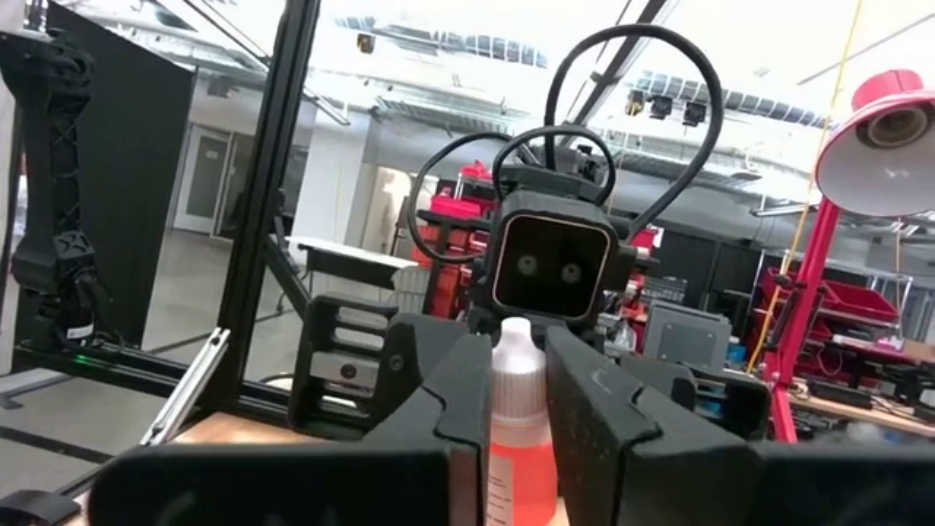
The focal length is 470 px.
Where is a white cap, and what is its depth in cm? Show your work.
Location: (520, 409)
Opposite edges: (520, 317), (520, 424)
Size in the image = 424 − 317 = 107 px
Physical size ≈ 2.3 cm
Depth = focal length × physical size / size in the image = 470 × 2.3 / 107 = 10.1 cm
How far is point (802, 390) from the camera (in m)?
2.267
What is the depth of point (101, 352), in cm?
64.5
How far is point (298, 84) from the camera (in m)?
0.612
